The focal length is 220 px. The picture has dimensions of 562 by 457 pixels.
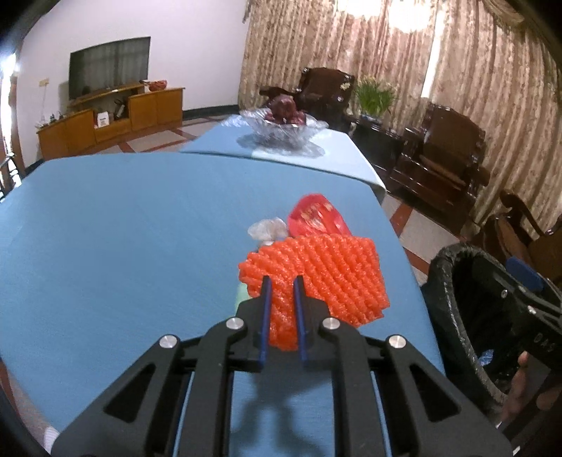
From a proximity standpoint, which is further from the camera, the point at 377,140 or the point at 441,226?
the point at 377,140

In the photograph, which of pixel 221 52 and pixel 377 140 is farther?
pixel 221 52

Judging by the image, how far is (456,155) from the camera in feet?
4.999

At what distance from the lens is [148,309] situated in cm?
18.8

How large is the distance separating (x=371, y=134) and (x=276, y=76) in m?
1.951

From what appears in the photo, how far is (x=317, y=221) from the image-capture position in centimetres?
30.4

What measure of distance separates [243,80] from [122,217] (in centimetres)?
396.6

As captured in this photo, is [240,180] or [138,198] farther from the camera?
[240,180]

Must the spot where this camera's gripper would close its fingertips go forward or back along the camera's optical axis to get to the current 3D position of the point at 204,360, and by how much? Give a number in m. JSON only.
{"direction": "back", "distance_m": 0.075}

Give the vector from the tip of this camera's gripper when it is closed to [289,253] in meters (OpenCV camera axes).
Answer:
(0.005, -0.020, 0.009)

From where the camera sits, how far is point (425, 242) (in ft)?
4.074

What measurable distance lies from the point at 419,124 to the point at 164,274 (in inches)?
104.21

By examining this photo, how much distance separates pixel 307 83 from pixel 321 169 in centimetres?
253.9

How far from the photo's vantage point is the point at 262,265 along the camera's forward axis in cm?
13.8

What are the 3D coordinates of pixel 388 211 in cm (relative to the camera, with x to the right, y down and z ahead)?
(78.3, -14.2, 145.8)

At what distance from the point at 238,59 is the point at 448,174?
144.99 inches

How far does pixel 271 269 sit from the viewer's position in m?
0.133

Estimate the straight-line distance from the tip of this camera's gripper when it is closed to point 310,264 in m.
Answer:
0.023

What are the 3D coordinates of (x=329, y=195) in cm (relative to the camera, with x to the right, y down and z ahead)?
(9.4, -7.2, 42.7)

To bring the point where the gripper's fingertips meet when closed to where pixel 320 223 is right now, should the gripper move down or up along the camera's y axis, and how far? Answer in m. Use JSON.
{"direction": "up", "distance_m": 0.046}

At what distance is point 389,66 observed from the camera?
5.612ft

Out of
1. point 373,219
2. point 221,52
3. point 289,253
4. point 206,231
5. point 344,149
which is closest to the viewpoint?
point 289,253

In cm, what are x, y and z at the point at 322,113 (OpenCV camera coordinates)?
(41.2, -120.3, 195.4)

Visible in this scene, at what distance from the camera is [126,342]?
0.498ft

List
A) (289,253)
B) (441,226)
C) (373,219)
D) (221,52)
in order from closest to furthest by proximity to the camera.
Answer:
(289,253) → (373,219) → (441,226) → (221,52)

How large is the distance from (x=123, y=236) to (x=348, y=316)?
31.3 cm

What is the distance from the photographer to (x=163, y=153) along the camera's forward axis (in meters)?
0.492
